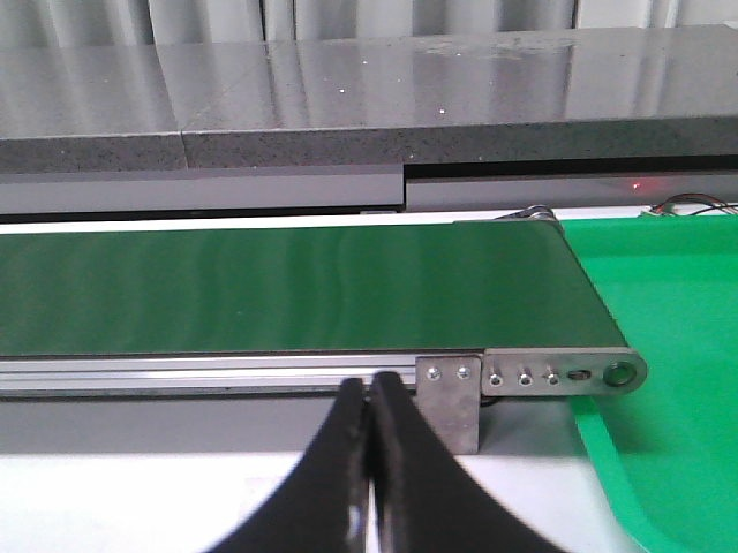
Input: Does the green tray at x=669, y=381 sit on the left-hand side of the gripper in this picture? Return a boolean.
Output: False
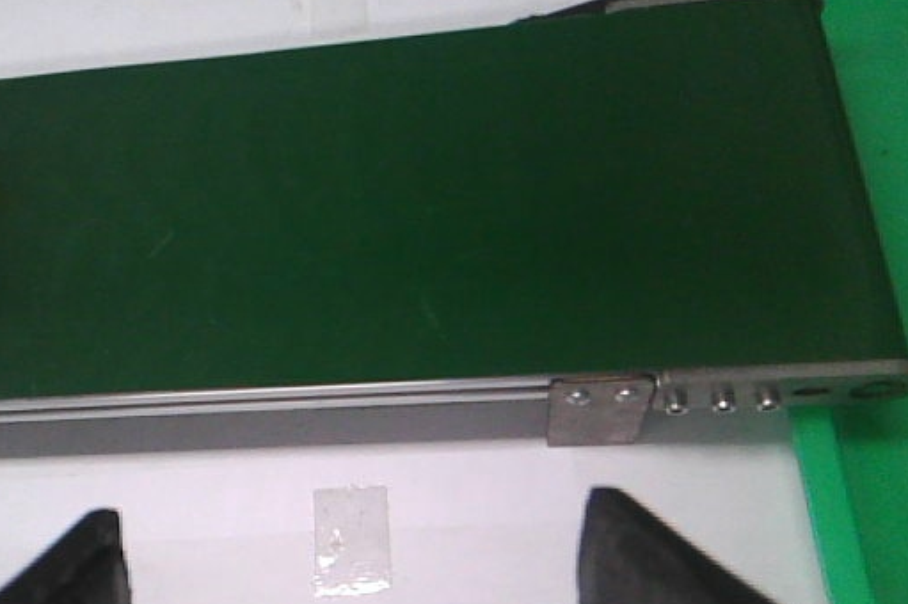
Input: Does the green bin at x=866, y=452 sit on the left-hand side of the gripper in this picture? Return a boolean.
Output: False
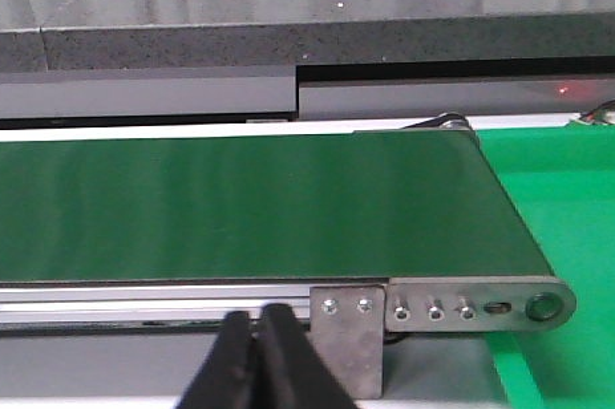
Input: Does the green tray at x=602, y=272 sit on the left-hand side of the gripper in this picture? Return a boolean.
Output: False
